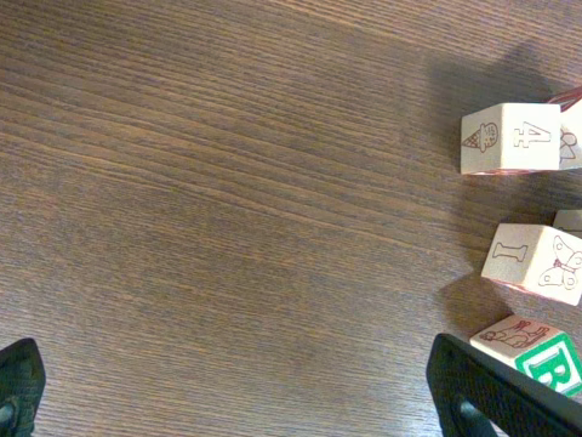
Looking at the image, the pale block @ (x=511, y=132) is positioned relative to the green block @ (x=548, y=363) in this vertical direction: up.
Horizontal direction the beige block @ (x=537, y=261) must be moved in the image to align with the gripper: left.
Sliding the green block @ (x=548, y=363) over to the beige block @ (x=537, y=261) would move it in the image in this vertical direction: up.
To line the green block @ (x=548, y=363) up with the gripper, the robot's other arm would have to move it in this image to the left.
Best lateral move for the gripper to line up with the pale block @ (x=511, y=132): right.
